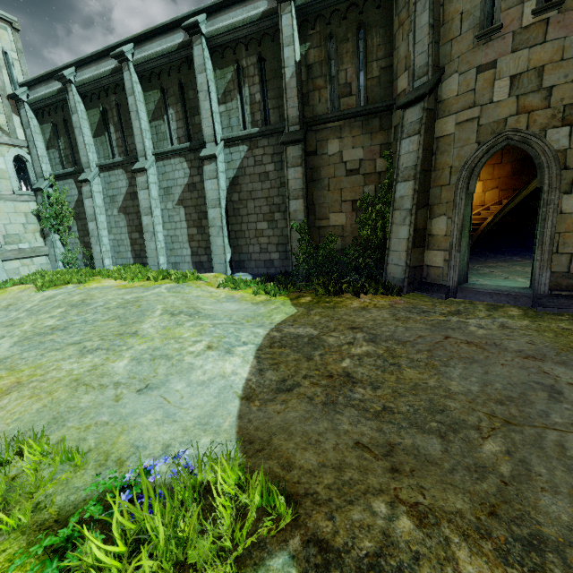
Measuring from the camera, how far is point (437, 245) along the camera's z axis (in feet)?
26.9

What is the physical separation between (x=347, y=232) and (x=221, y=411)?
8.51 meters

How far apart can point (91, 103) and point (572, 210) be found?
18.8 metres

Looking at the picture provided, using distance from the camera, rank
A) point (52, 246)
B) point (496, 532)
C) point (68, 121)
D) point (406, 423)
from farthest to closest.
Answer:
1. point (52, 246)
2. point (68, 121)
3. point (406, 423)
4. point (496, 532)

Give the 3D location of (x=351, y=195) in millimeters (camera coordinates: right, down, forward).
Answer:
(2365, -3311, 10438)

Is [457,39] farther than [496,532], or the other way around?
[457,39]

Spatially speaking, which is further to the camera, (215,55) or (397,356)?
(215,55)

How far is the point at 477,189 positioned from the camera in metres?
14.4

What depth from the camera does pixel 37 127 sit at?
15.3 m

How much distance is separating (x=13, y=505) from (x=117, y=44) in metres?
16.5

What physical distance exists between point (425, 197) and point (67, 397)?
29.7 ft

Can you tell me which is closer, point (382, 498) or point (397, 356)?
point (382, 498)

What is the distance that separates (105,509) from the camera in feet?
8.10

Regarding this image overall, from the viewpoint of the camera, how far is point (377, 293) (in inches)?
327

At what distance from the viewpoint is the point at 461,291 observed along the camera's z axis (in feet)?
25.7

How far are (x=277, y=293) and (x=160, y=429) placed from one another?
6.32 m

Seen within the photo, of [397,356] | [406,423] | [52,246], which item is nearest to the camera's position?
[406,423]

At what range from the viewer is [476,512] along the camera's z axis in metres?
2.17

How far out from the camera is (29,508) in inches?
93.6

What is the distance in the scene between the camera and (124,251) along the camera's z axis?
584 inches

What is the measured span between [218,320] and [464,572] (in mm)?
5668

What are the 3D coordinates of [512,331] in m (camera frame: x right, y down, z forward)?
(4.36, 0.87, 5.53)

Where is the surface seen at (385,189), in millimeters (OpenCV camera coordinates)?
(3388, -3327, 9812)
